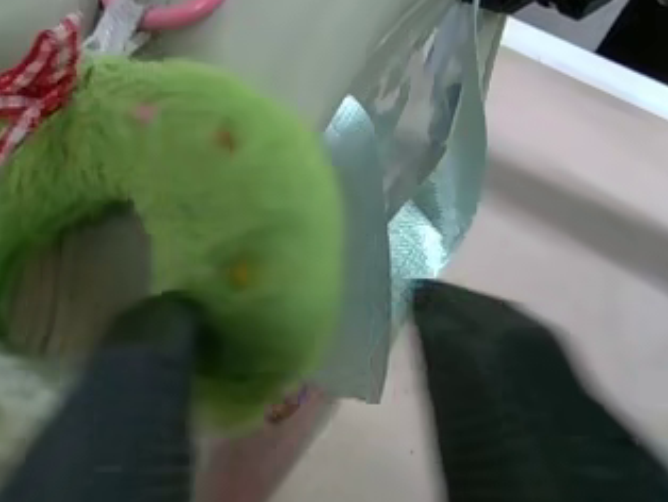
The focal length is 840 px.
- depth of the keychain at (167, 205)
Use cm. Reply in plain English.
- Somewhere near 10.5 cm.
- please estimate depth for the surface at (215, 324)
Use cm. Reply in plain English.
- Estimated at 10.3 cm.
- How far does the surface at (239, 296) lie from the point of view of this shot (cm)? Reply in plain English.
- Roughly 10.2 cm.
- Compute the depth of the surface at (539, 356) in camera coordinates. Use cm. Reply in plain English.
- I'd say 8.4 cm.
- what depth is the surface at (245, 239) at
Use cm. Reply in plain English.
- I'd estimate 10.2 cm.
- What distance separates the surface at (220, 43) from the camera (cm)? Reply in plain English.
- The surface at (220, 43) sits about 13.4 cm away.
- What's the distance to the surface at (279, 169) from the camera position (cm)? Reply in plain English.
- It's about 10.1 cm away.
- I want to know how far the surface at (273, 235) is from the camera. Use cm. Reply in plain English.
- 10.1 cm or so.
